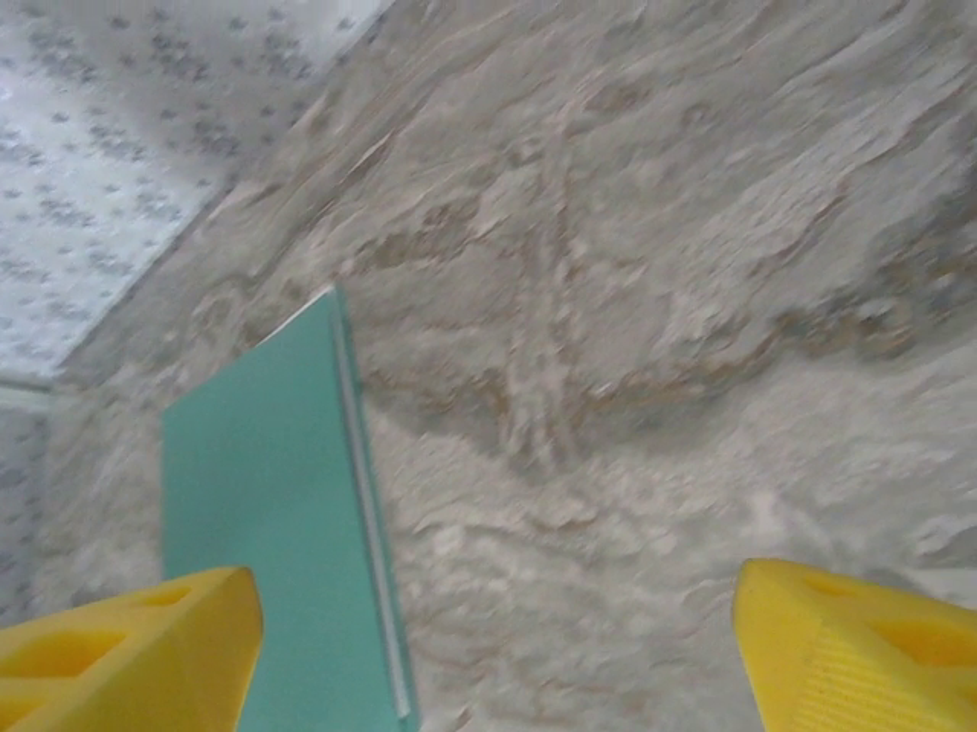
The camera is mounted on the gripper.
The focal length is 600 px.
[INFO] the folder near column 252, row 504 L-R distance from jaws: Left 18.4 cm
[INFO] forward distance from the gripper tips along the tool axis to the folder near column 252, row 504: 30.2 cm
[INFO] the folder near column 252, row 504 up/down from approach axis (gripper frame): Down 22.0 cm
